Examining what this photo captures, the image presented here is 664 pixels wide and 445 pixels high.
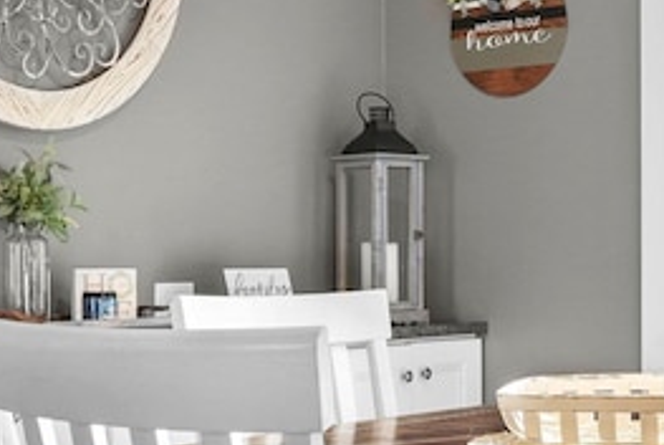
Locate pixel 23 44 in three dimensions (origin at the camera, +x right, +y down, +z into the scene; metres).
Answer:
(-0.66, -0.38, 3.29)

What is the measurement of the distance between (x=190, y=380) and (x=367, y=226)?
2852 millimetres

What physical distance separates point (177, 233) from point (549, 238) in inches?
38.8

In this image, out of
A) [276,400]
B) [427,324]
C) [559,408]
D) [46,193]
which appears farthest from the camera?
[427,324]

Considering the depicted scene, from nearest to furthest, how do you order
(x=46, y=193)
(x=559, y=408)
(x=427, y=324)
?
(x=559, y=408), (x=46, y=193), (x=427, y=324)

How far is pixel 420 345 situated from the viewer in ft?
12.4

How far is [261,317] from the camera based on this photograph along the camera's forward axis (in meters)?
2.42

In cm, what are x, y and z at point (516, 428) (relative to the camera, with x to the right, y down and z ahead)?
(24, 27, 201)

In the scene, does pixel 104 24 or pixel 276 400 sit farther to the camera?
pixel 104 24

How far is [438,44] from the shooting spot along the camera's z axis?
4.19 m

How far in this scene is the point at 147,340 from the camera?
1.17 metres

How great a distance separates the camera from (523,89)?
4.02 meters

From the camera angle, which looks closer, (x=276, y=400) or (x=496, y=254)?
(x=276, y=400)

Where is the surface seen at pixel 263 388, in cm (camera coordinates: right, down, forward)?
(-5, 12, 109)

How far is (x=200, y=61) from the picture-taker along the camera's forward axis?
375cm

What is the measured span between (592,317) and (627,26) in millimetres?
737

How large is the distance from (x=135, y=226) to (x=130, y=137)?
204 millimetres

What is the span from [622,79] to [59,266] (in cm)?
148

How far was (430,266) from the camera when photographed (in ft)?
13.8

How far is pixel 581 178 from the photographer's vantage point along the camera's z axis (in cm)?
391

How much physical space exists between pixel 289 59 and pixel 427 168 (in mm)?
515

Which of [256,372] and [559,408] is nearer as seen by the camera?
[256,372]

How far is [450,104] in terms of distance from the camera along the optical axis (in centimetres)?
416
